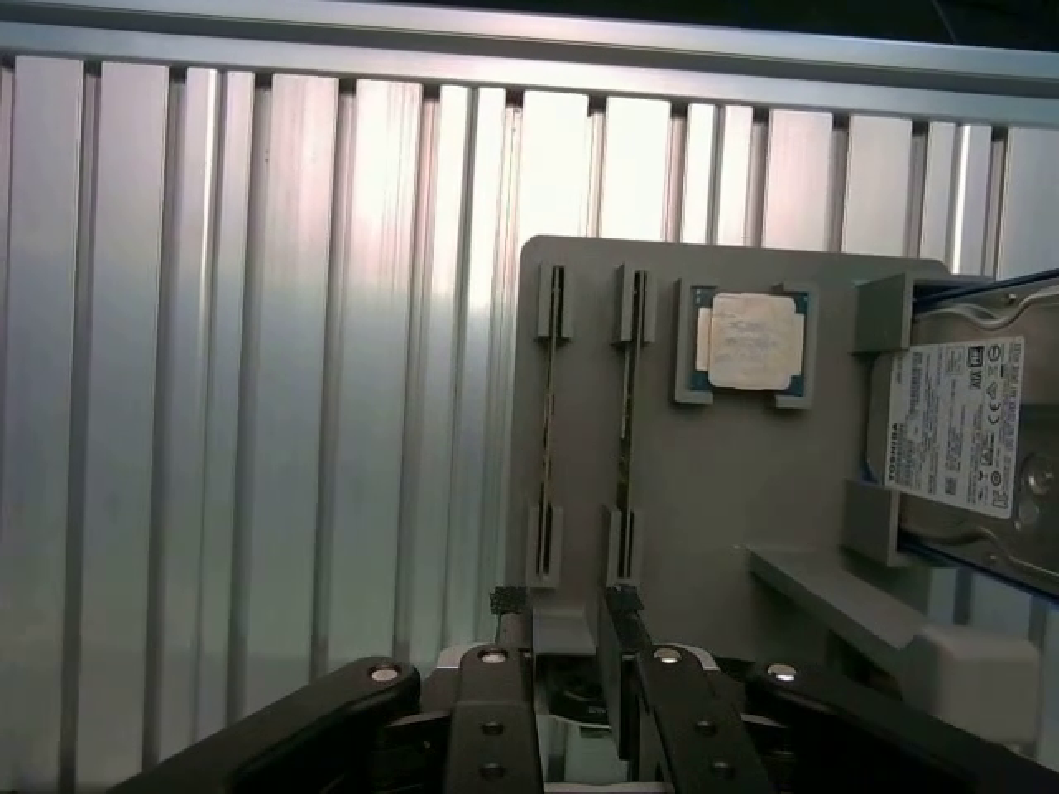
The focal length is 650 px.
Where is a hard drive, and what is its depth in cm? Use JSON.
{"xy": [968, 437], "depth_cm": 23.7}
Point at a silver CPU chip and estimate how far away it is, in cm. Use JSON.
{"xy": [748, 339], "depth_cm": 29.5}
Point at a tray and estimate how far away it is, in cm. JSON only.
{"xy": [728, 498], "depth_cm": 30.9}
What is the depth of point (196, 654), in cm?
31.2
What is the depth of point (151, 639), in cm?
31.2
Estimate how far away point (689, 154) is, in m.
0.315
